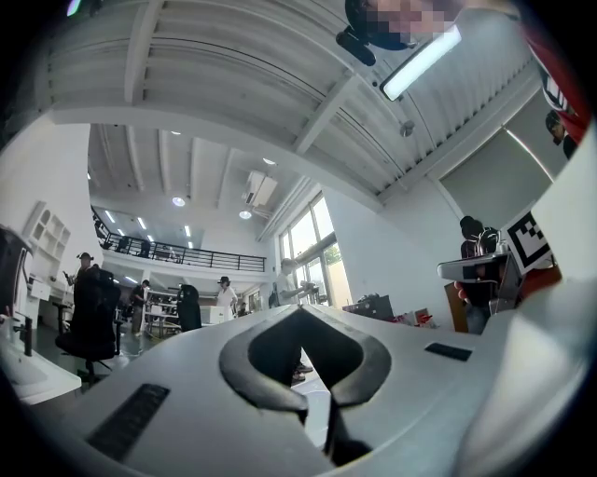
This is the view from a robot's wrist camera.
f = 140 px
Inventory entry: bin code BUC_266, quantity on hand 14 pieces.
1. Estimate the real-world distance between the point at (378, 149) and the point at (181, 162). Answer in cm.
697
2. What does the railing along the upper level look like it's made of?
Dark-painted metal
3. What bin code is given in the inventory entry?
The bin code is BUC_266.
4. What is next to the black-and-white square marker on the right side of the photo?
A person in dark clothing is just to the left of the marker.
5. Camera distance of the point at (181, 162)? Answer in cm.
456
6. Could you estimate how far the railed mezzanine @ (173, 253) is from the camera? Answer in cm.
525
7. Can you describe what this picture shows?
A fisheye view from a gripper shows its pale body and dark-edged jaws in front of a bright, high-ceilinged workspace with several people, office chairs and an upper level.
